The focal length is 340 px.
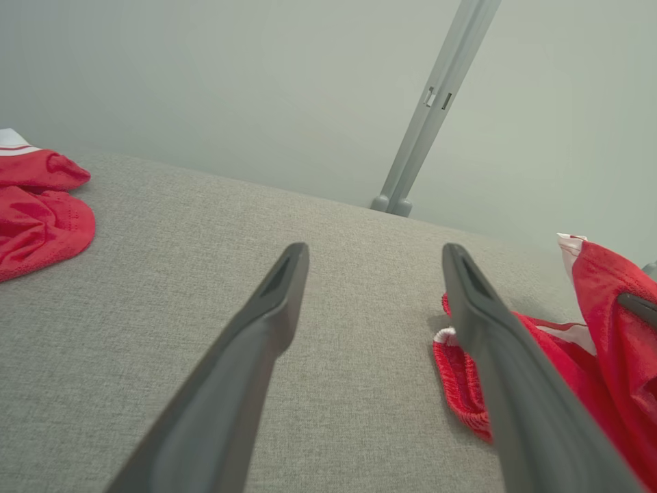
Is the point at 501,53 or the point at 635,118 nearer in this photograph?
the point at 501,53

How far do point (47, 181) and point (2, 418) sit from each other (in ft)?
0.600

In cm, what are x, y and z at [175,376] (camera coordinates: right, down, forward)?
(-9.0, 7.7, 20.8)

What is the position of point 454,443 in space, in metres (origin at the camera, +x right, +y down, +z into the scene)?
(0.085, 0.133, 0.218)

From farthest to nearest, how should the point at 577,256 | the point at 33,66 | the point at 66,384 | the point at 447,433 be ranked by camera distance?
the point at 33,66
the point at 577,256
the point at 447,433
the point at 66,384

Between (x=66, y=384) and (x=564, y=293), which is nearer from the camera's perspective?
(x=66, y=384)

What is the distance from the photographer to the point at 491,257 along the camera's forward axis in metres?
0.436

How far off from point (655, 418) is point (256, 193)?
1.340ft

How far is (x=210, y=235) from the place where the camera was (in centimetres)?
30.8

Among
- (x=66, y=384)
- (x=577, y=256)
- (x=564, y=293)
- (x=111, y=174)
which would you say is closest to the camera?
(x=66, y=384)

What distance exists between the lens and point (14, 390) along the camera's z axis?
18.2 centimetres

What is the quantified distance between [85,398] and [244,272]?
5.04 inches

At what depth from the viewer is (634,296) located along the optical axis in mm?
228

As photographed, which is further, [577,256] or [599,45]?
[599,45]

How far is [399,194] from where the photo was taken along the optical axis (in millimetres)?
761

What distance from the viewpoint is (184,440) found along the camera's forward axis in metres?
0.059

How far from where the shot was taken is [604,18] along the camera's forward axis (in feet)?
1.769

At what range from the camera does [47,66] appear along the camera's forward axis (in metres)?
0.556

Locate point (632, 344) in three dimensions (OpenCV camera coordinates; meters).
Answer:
(0.223, 0.073, 0.220)

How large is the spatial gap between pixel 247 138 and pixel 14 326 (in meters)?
0.516

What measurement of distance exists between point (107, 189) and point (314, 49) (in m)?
0.410

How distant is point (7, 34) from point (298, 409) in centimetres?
71.6

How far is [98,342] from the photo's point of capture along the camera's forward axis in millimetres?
212
